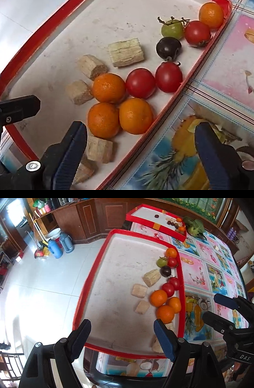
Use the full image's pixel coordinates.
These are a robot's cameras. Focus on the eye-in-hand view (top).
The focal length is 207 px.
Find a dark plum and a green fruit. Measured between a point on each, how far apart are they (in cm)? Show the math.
Dark plum: pixel (168, 49), depth ≈ 22.6 cm
Green fruit: pixel (172, 29), depth ≈ 23.8 cm
Offset across the image ≈ 2.6 cm
Depth offset = 23.8 - 22.6 = 1.2 cm
Total distance = sqrt(offset across the image^2 + depth offset^2) = sqrt(2.6^2 + 1.2^2) = 2.9 cm
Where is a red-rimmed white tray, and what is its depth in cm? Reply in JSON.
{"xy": [53, 29], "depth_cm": 28.2}
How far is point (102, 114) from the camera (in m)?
0.191
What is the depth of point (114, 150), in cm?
20.2
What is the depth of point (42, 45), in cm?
27.8
